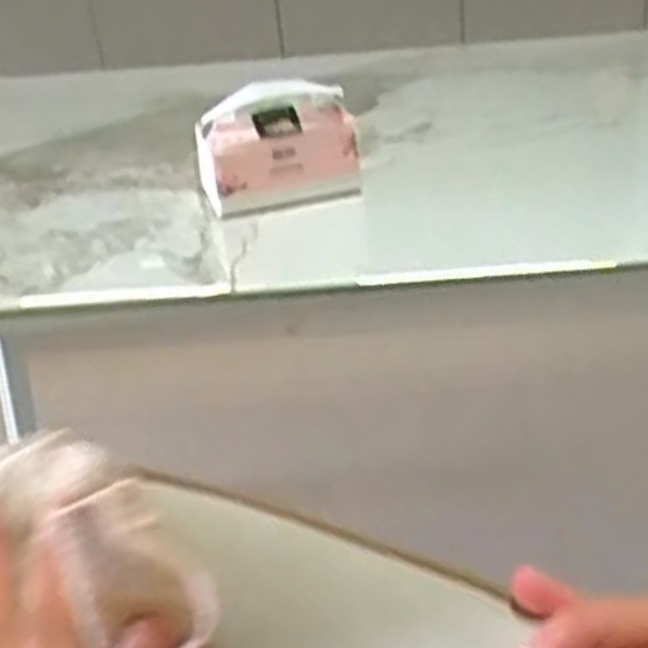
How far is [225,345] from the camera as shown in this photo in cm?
241.2

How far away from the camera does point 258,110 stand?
104.9 cm

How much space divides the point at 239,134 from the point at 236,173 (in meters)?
0.04

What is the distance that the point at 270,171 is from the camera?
1.01 m

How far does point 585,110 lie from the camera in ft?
4.28

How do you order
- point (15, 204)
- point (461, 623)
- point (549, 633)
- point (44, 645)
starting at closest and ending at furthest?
point (549, 633) < point (461, 623) < point (44, 645) < point (15, 204)

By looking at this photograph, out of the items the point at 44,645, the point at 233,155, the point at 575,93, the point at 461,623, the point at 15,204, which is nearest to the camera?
the point at 461,623

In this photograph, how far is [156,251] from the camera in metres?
0.98

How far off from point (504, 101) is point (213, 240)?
18.30 inches

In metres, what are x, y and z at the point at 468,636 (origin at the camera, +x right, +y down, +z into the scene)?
(0.046, 0.100, 0.330)

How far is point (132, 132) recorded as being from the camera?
4.495 feet

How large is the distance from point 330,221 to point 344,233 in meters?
0.03

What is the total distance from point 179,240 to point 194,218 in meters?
0.04

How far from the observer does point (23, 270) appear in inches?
37.30

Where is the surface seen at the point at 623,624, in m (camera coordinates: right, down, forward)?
(0.089, 0.089, 0.304)

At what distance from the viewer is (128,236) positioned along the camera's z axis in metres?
1.01

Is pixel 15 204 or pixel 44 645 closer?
pixel 44 645

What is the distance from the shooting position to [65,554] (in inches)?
14.03

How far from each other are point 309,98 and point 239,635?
73.8 centimetres

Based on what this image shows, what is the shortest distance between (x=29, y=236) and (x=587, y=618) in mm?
815

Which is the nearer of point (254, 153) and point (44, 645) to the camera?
point (44, 645)

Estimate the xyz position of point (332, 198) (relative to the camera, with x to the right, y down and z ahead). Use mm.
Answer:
(9, -123, 1045)

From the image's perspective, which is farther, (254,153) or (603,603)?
(254,153)
